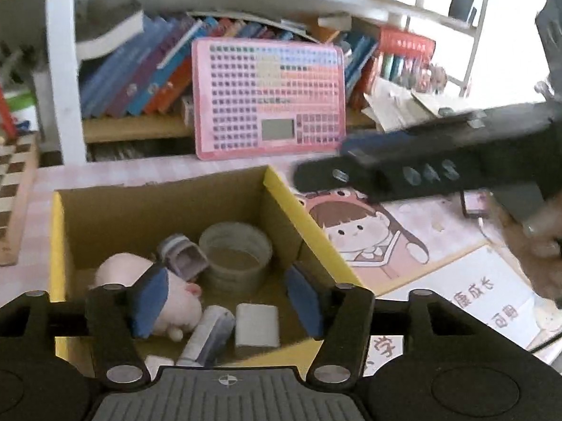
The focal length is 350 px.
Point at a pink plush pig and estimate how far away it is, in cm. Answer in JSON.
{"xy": [122, 271], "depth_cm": 30.4}
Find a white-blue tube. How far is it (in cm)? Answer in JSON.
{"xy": [212, 332], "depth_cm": 31.1}
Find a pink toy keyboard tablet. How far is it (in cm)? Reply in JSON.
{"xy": [269, 98], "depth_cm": 64.4}
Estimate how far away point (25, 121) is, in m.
0.571
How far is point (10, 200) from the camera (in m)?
0.410
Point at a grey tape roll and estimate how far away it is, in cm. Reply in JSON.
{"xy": [236, 256], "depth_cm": 41.1}
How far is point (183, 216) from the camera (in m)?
0.397
